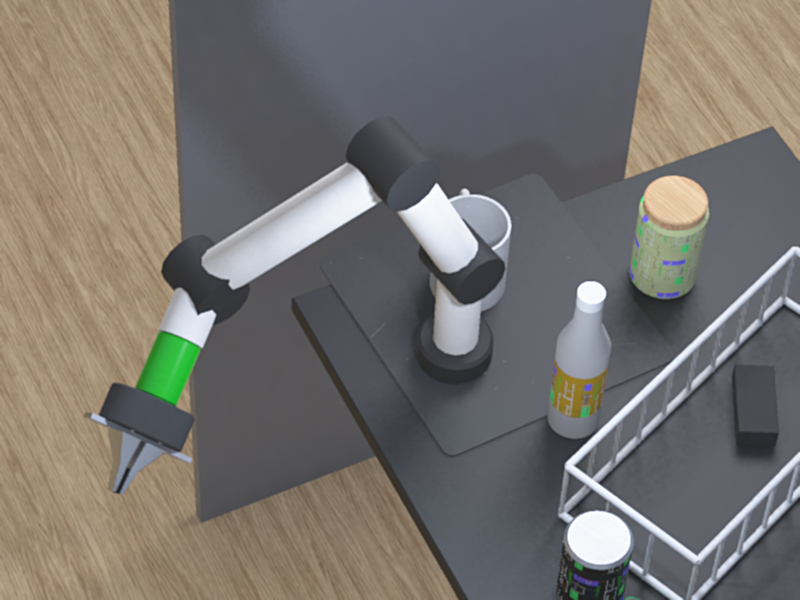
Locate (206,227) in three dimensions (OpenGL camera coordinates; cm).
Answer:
(-25.6, 9.6, -342.1)

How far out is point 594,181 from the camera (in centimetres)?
375.4

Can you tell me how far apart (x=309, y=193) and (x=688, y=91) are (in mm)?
1961

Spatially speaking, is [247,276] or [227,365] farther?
[227,365]

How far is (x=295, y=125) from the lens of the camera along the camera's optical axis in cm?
334.7

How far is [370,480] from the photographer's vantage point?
4017mm

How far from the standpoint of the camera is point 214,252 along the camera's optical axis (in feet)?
9.086

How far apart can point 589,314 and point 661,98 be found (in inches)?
70.60

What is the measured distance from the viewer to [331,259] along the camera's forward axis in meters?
3.103

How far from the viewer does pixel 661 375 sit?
2.887 meters

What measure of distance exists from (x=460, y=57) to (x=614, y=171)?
0.449 metres

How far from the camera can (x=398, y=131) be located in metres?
2.649

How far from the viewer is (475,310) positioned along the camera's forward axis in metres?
2.925

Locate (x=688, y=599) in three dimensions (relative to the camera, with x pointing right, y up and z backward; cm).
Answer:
(31.2, -32.4, -279.8)

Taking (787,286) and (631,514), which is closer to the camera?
(631,514)

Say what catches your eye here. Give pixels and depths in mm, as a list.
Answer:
- bottle (580,367): 2847 mm
- jar (669,237): 2989 mm

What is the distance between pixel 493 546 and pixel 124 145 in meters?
1.750

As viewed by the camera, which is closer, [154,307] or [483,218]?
[483,218]
